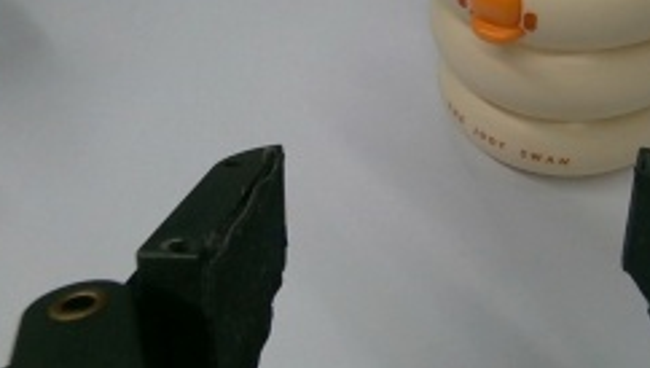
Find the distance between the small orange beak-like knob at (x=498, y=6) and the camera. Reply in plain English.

About 15.5 cm.

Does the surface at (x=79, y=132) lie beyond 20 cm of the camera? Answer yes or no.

Yes

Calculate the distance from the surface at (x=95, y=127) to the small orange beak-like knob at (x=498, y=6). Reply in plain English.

My estimate is 21.9 cm.

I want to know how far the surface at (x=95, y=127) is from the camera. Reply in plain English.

Approximately 30.2 cm.

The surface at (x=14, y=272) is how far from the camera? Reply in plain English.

Maybe 26.2 cm.

